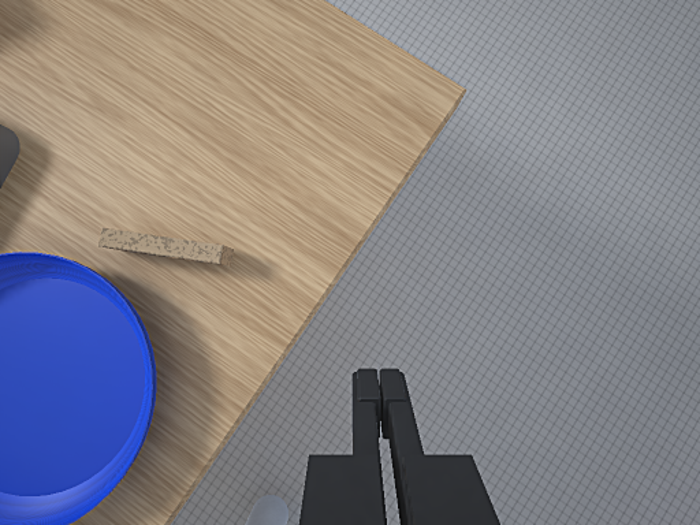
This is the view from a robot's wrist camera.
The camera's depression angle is 85°.
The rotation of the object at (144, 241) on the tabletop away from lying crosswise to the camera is 8°.
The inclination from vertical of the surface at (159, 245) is 90°.
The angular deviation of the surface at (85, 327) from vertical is 90°.
